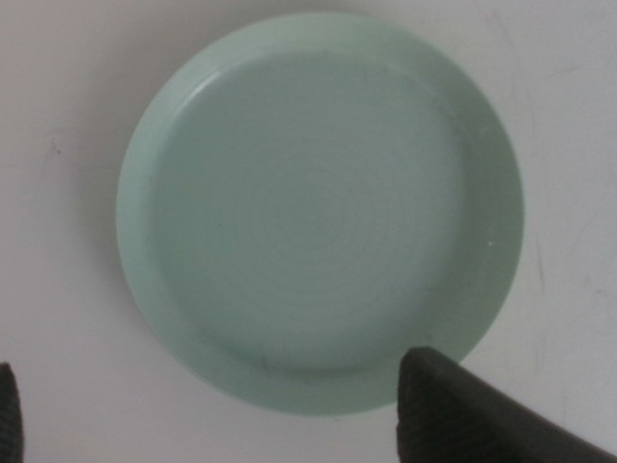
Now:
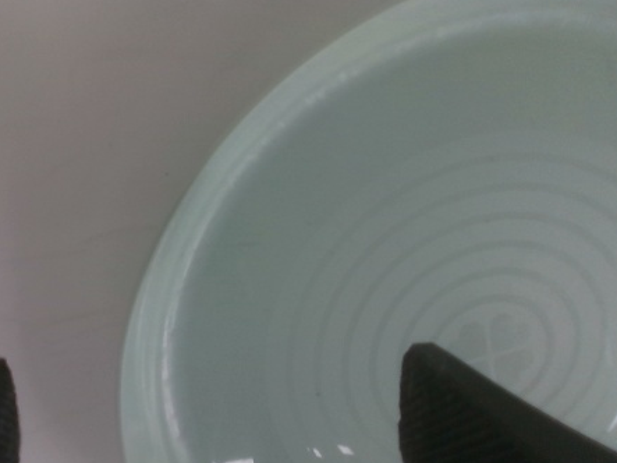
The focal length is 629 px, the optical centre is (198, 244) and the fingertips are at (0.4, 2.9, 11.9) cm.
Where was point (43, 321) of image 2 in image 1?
[91, 167]
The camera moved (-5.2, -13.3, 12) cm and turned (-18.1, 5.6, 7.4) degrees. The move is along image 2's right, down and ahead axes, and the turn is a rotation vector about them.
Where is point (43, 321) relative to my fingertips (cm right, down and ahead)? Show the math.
In image 1: (91, 167)
Lens distortion: small
Without the rotation = (91, 167) rotated by (18.1, -5.6, -7.4) degrees = (-11, -33)
Parallax in y = -33 - 321 = -354 px
Pixels from centre = -33 - 244 = -277 px
Depth = (focal length * move down - pixels from centre * move ahead) / parallax = (629 * (-13.3) - (-277) * 12) / (-354) = (-8365.7 - (-3324)) / (-354) = -5041.7 / (-354) = 14.2 cm
Right of the camera = (x - centre x) * depth / focal length = (43 - 198) * 14.2 / 629 = -3.5 cm
Down from the camera = (y - centre y) * depth / focal length = (321 - 244) * 14.2 / 629 = 1.7 cm
Offset = (right, down, depth) - fingertips = (-3.5, 1.7, 14.2) - (0.4, 2.9, 11.9) = (-3.9, -1.2, 2.3) cm
Is that point where the fingertips would close? no
